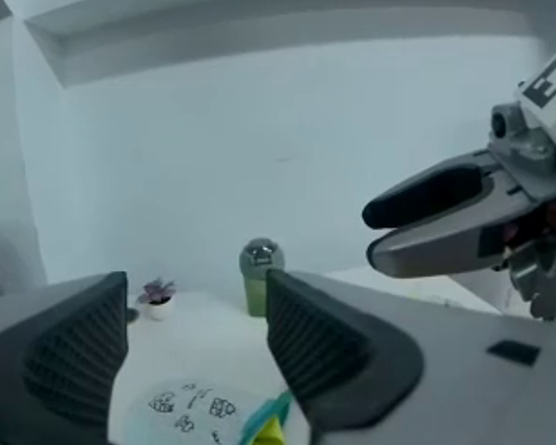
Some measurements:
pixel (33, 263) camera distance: 49.9 centimetres
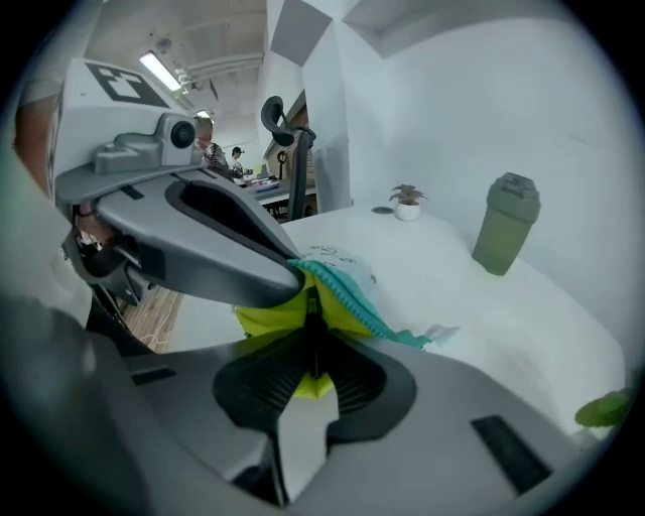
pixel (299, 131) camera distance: 57.1 centimetres
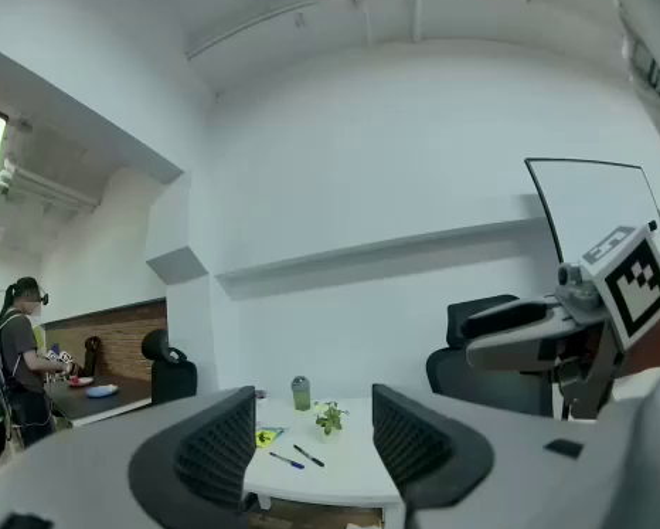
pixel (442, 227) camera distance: 92.2 centimetres
